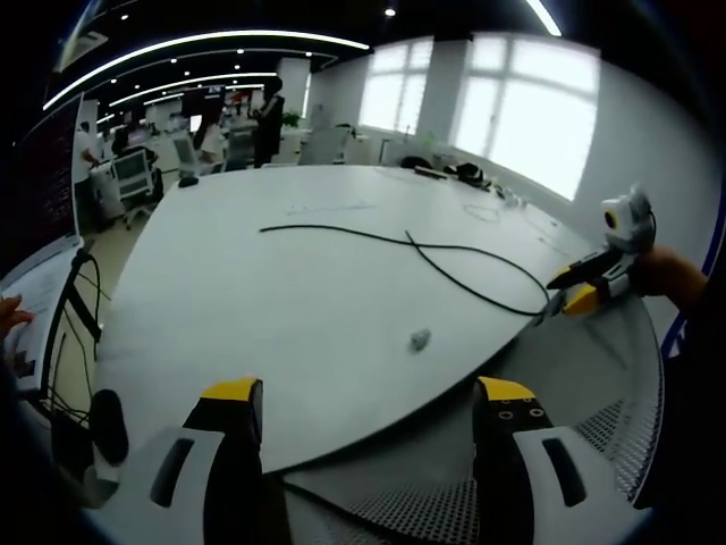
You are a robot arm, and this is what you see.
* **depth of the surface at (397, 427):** 0.235 meters
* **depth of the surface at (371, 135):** 3.729 meters
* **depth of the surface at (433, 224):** 0.729 meters
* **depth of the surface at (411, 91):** 2.802 meters
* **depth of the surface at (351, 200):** 0.778 meters
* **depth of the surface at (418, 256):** 0.548 meters
